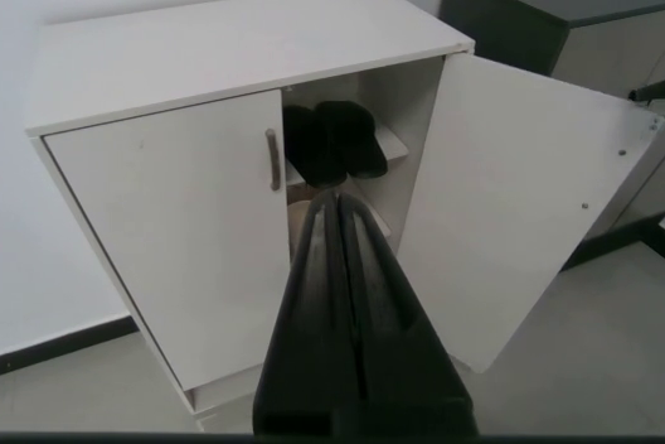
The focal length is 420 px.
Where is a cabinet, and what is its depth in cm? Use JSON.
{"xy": [243, 47], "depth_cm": 48.5}
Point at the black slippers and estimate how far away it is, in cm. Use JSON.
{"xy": [336, 135], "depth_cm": 69.8}
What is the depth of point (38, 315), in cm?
92.9
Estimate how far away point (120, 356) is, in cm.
103.4
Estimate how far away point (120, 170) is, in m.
0.440
